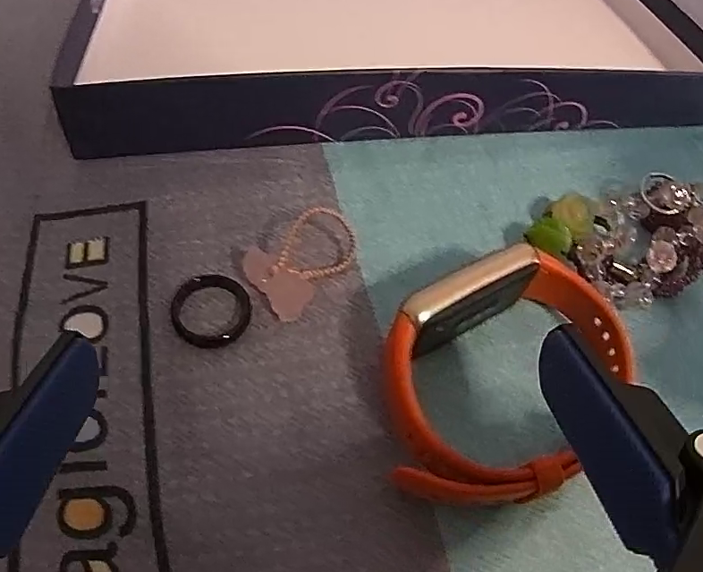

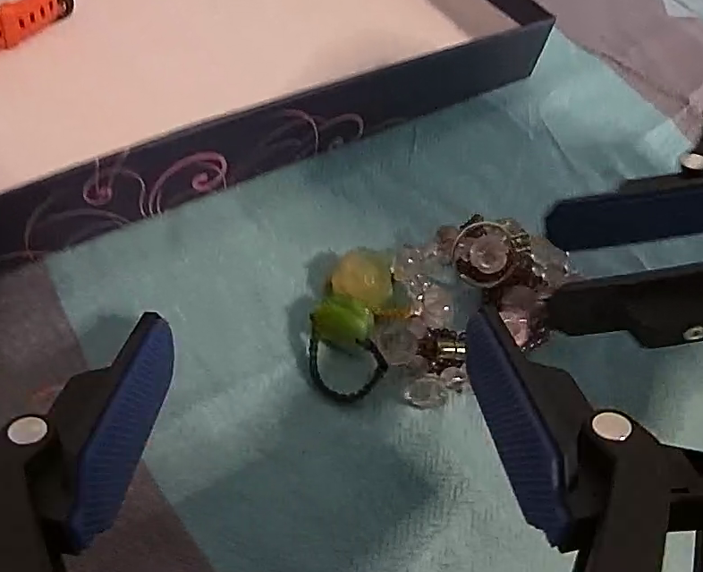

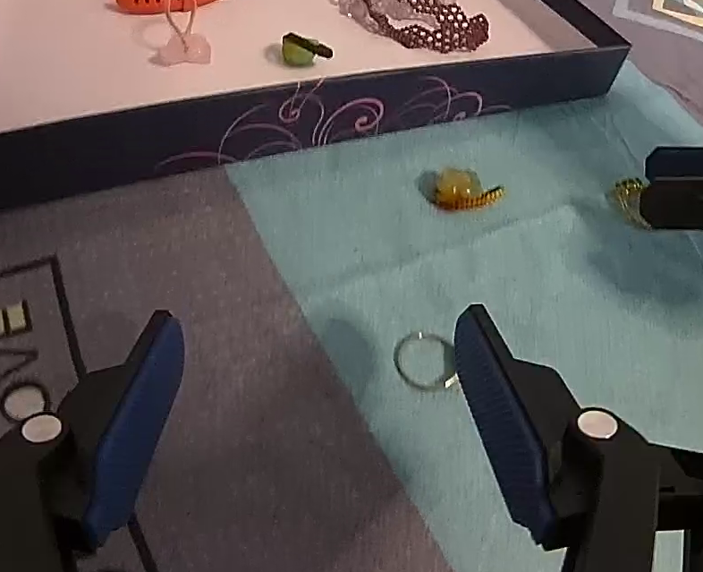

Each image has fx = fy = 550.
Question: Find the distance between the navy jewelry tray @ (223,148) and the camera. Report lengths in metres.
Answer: I'd say 0.172 meters.

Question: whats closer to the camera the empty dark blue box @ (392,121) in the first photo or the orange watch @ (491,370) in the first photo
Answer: The orange watch is closer.

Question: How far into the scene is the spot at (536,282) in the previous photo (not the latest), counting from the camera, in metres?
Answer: It's about 0.142 meters away.

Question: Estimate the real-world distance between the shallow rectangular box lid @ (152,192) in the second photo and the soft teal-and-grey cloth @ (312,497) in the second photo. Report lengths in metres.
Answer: Around 0.088 meters.

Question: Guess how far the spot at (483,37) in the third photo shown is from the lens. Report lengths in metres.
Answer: Roughly 0.243 meters from the viewpoint.

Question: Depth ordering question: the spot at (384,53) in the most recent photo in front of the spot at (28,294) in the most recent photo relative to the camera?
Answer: nope

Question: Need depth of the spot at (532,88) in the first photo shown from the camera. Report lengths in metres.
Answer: Depth: 0.182 meters.

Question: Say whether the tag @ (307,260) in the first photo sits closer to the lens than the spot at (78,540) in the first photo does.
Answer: nope

